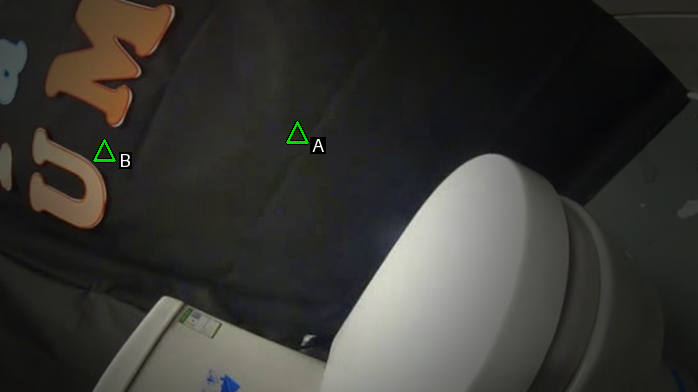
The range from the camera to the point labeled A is 107.3cm.
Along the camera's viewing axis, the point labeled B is 114.3cm out.
